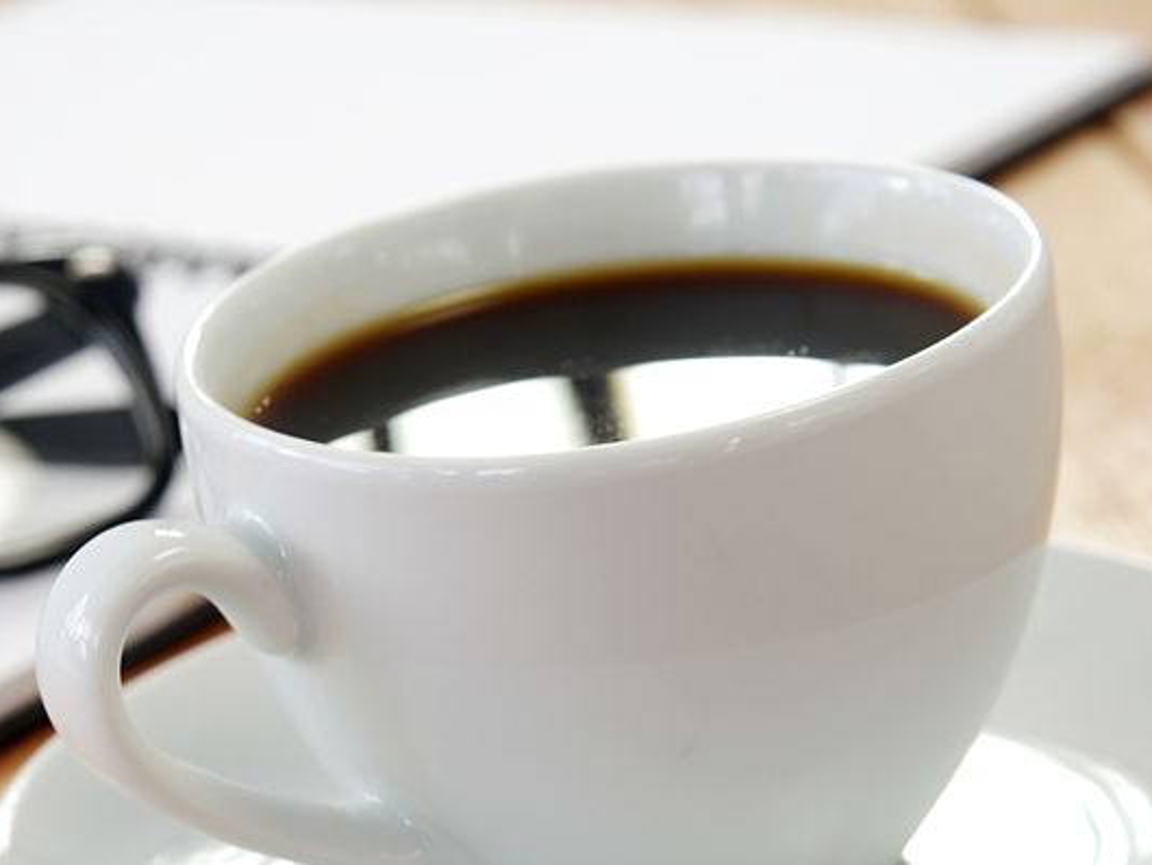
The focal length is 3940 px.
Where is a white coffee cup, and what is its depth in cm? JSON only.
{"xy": [611, 579], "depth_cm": 36.4}
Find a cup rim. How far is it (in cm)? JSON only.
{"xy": [648, 446], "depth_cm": 35.9}
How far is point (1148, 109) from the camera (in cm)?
57.2
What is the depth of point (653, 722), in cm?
37.0
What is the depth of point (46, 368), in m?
0.54
